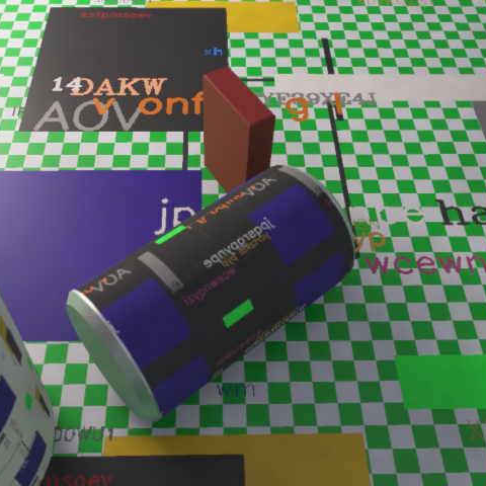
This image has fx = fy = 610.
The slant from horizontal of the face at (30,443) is 88°.
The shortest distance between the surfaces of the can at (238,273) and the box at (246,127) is 0.009 meters.
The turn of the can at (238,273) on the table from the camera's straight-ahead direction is 46°.
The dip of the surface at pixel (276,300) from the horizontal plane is 63°.
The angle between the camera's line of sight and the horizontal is 54°.
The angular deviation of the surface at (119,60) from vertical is 90°.
